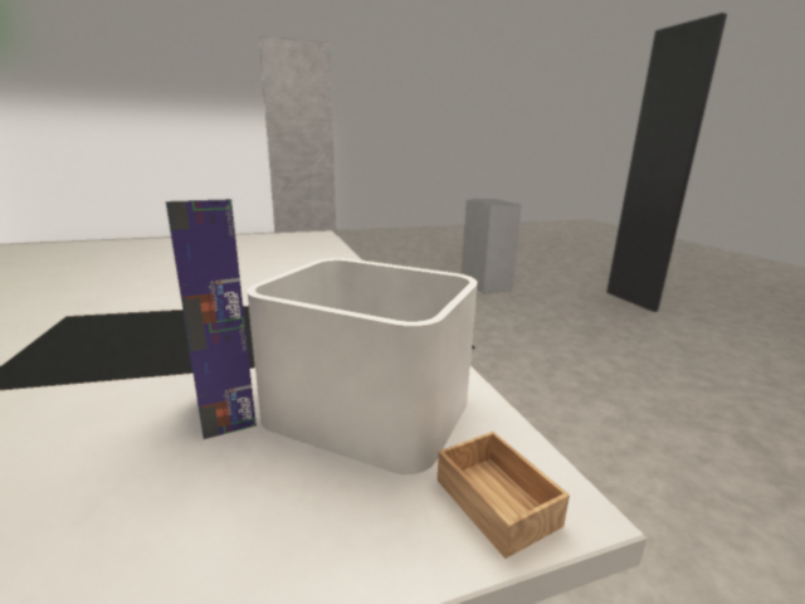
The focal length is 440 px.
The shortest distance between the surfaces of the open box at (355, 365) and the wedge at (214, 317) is 4 millimeters.
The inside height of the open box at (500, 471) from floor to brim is 25 millimeters.
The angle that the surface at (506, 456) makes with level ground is 89°.
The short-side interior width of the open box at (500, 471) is 48 millimeters.
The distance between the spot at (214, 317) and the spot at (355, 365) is 124 millimeters.
